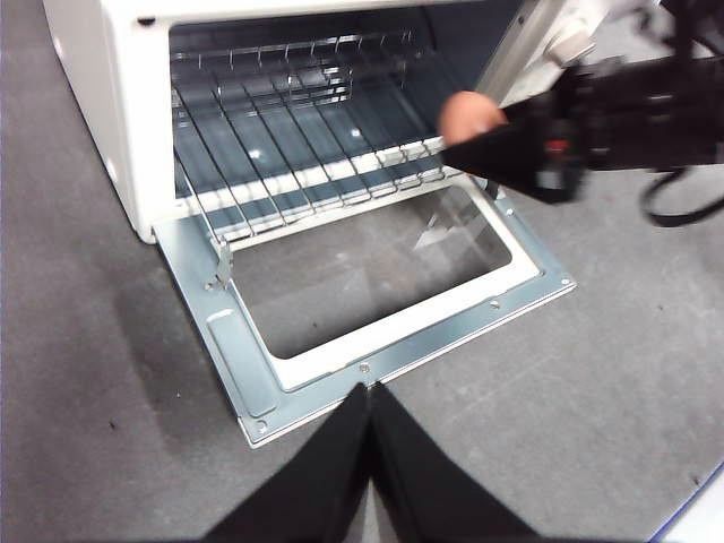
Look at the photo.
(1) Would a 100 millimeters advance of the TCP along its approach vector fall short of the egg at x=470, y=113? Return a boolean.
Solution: true
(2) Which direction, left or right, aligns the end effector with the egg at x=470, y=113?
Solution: right
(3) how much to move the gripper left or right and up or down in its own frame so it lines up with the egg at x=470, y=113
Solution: right: 65 millimeters, up: 50 millimeters
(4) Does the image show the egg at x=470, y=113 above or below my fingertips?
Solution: above
